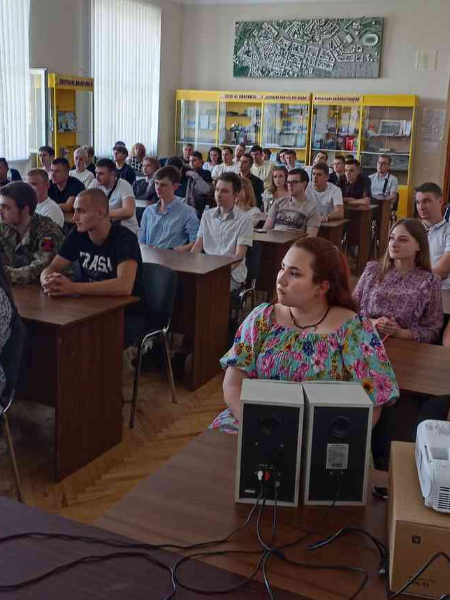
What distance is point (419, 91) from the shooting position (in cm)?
1078

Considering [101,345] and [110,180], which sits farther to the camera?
[110,180]

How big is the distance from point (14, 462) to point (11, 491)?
29 centimetres

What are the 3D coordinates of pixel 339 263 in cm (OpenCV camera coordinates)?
(37, -12, 211)

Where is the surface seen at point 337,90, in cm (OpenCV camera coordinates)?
(199, -371, 1138)

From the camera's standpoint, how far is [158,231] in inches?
205

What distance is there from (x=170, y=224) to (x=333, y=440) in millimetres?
3890

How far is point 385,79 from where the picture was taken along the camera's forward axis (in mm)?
11027

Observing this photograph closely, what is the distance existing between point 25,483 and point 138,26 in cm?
981

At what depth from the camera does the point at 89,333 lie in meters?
3.11

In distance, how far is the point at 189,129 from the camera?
1240cm

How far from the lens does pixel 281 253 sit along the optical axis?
18.4 feet

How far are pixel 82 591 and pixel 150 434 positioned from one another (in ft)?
8.13

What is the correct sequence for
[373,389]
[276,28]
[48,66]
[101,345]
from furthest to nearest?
[276,28] → [48,66] → [101,345] → [373,389]

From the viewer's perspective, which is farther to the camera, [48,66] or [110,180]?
[48,66]

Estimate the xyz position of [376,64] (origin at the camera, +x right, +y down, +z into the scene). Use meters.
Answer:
(2.61, -4.04, 10.99)

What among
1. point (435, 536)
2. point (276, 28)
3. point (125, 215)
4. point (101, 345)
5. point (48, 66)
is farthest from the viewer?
point (276, 28)

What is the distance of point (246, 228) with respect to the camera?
493 centimetres

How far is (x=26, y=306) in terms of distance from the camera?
309cm

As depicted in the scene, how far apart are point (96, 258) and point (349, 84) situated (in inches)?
354

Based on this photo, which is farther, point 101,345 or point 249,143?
point 249,143

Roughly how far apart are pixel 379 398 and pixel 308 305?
36cm

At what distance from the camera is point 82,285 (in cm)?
329
